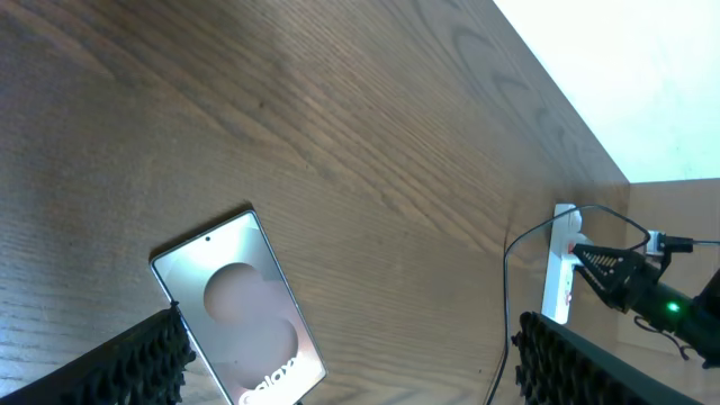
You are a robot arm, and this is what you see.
the phone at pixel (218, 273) left or right of hand: left
end effector approach offset of the phone: 140 mm
